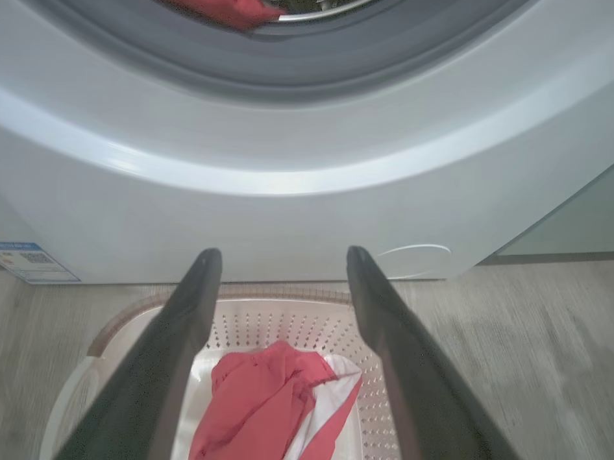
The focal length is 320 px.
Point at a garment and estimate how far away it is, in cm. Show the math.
Position in the image: (263, 401)
Edge pixels: (210, 400), (356, 400)
Apparent size = 356 - 210 = 146 px
Physical size ≈ 15.8 cm
Depth = focal length · physical size / apparent size = 320 · 15.8 / 146 = 34.6 cm
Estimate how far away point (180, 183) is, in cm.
27.1
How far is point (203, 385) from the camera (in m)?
0.41
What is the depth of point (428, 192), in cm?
30.1
